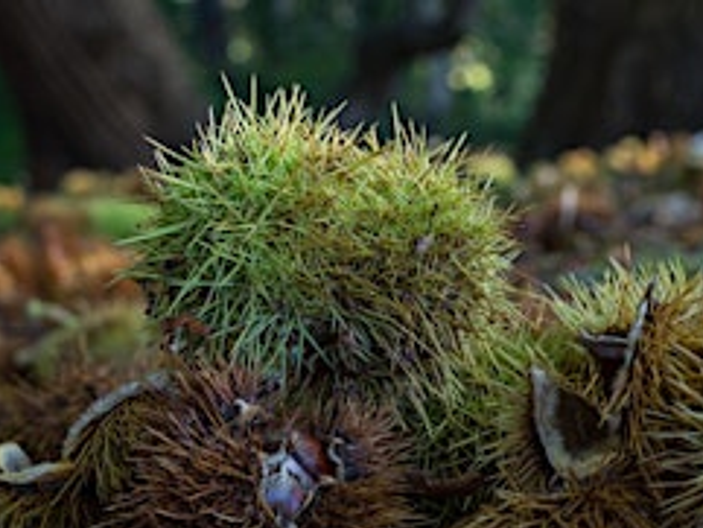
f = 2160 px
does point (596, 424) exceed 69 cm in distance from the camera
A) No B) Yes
A
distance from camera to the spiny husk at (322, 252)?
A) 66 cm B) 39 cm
B
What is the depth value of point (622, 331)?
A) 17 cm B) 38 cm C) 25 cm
B
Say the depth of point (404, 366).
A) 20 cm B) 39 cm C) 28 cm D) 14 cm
B
